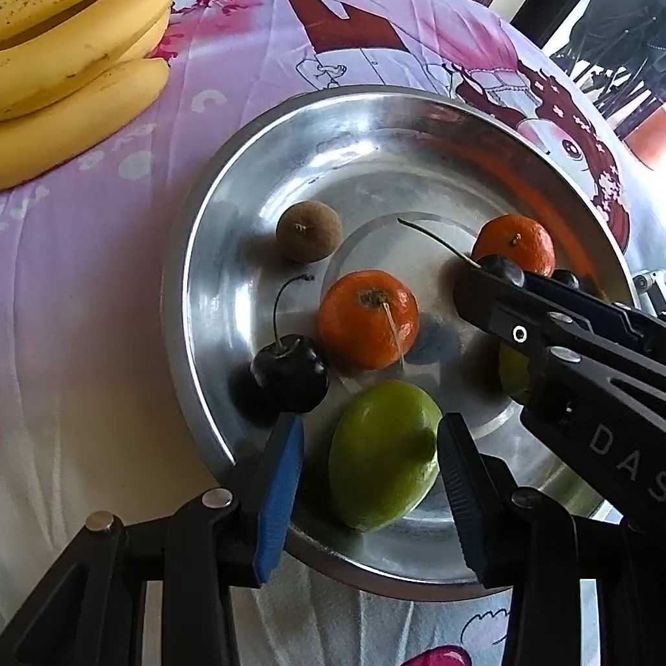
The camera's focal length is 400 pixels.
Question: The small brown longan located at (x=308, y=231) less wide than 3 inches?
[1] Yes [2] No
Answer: 1

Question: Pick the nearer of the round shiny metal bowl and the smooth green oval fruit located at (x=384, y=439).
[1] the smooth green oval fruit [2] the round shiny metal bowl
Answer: 1

